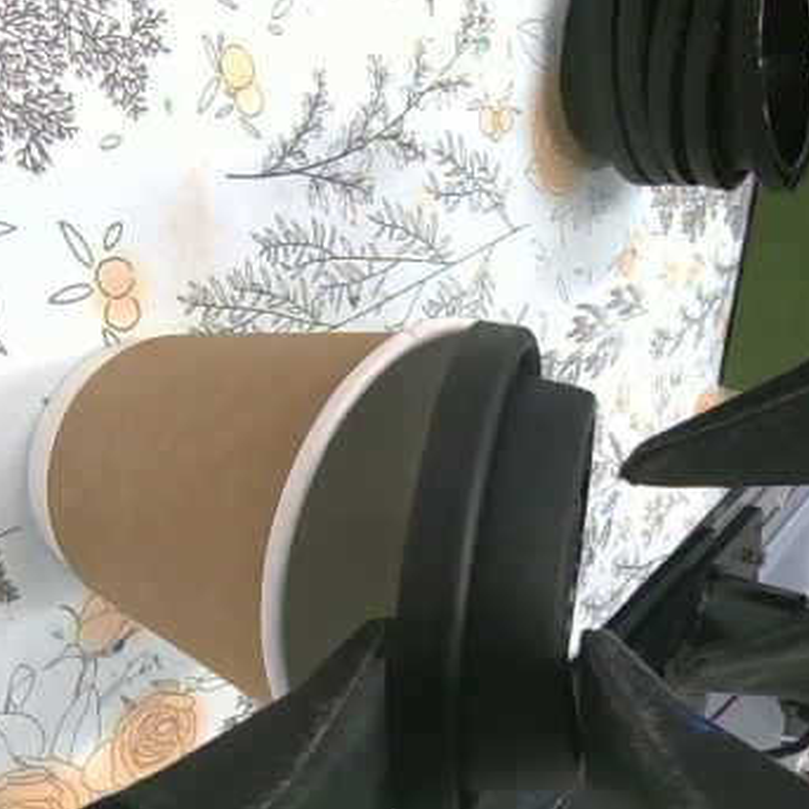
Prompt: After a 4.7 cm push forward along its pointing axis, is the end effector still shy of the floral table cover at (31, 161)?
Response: Yes

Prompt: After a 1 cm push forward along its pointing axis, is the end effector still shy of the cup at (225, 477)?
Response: Yes

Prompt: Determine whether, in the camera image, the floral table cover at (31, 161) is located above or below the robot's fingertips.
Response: The floral table cover at (31, 161) appears above the robot's fingertips in the camera image.

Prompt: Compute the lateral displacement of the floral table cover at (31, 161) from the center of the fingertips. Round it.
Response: 0.09 m to the left, more or less.

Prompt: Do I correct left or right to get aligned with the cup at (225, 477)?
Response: Left, I think.

